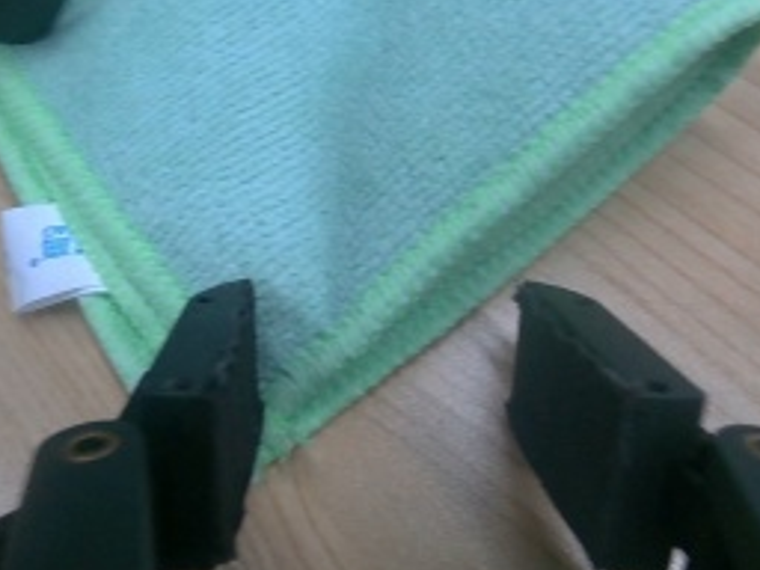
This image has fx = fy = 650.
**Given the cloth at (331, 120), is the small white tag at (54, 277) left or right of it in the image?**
Left.

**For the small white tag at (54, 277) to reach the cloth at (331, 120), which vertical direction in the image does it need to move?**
Up.

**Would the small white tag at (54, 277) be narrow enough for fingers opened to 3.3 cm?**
Yes.

